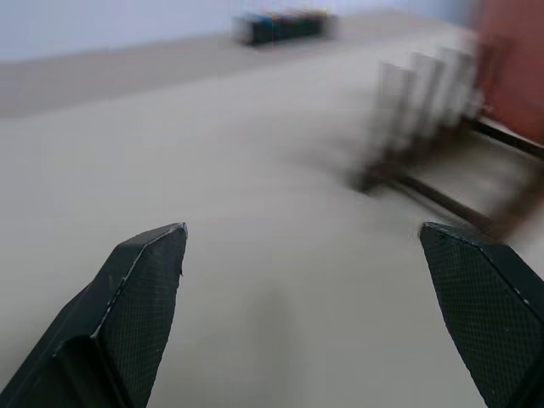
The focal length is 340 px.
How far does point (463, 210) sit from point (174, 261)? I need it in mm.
approx. 224 mm
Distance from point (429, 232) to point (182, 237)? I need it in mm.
approx. 72 mm
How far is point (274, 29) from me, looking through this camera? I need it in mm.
approx. 581 mm
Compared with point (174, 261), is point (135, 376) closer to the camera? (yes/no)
yes
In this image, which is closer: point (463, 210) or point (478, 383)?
point (478, 383)
